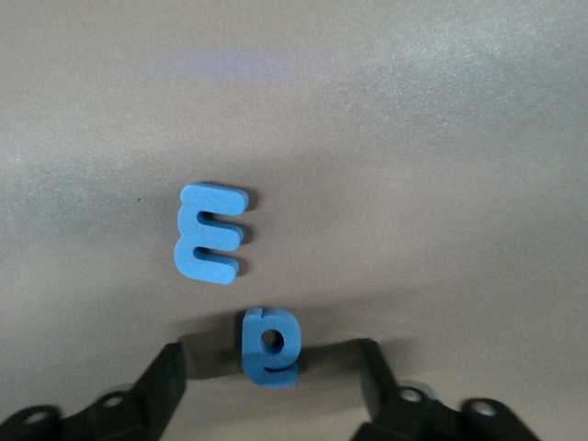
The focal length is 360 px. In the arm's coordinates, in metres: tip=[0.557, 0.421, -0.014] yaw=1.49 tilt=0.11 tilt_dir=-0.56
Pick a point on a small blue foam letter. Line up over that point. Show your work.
Small blue foam letter: at (270, 346)
Going straight down, the gripper lands at: (272, 351)
Error right in the picture ≈ 0.001 m
Error up in the picture ≈ 0.012 m
Picture right, in the arm's axes = (cos(yaw), sin(yaw)) = (cos(1.49), sin(1.49)) = (0.081, 0.997)
Picture up, in the arm's axes = (-sin(yaw), cos(yaw)) = (-0.997, 0.081)
Move = error right × picture right + error up × picture up = 0.001 × (0.081, 0.997) + 0.012 × (-0.997, 0.081) = (-0.012, 0.002) m
New position = tip + move = (0.557, 0.421) + (-0.012, 0.002) = (0.545, 0.423) m
Distance to move = √((-0.012)² + 0.002²) = 0.012 m
Already lined up (within 0.02 m)? 0.012 < 0.02, so yes
